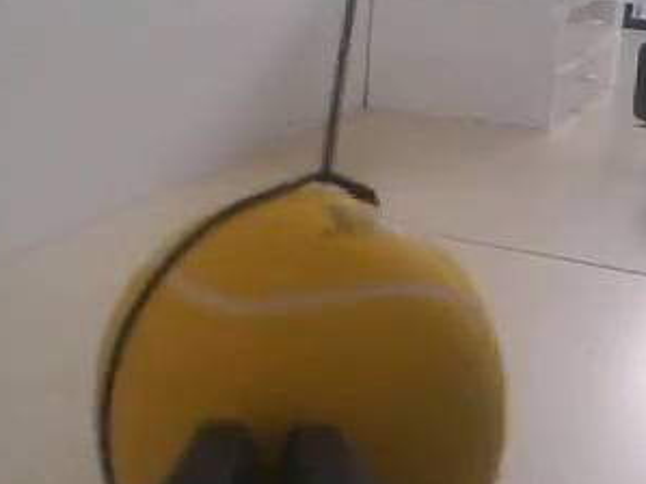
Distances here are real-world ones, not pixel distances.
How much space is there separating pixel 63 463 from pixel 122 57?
40.7 cm

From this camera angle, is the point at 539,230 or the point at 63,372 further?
the point at 539,230

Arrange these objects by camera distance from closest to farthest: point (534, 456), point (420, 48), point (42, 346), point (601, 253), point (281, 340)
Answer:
point (281, 340) < point (534, 456) < point (42, 346) < point (601, 253) < point (420, 48)

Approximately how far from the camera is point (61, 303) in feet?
2.452

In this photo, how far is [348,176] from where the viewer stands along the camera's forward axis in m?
1.047

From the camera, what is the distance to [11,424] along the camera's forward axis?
0.592m

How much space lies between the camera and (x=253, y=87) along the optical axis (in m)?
1.064

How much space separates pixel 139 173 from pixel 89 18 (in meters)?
0.162

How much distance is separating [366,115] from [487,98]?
143 millimetres

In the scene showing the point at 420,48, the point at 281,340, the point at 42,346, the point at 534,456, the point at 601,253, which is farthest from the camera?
the point at 420,48

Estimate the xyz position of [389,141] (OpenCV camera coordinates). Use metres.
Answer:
(0.073, -0.110, 1.169)

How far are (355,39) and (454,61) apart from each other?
0.393ft

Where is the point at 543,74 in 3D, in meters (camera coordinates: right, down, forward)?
(0.250, -0.190, 1.225)

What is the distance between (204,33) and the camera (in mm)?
958

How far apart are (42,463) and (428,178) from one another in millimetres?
575

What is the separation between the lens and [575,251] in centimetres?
85.5

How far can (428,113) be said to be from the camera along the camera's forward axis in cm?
128.8

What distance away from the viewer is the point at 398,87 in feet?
4.262

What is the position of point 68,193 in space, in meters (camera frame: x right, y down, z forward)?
(-0.205, -0.039, 0.849)

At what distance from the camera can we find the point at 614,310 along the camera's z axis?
0.753 meters

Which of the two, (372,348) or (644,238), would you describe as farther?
(644,238)

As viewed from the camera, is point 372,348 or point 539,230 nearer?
point 372,348

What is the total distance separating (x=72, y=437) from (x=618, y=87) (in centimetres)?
102.7
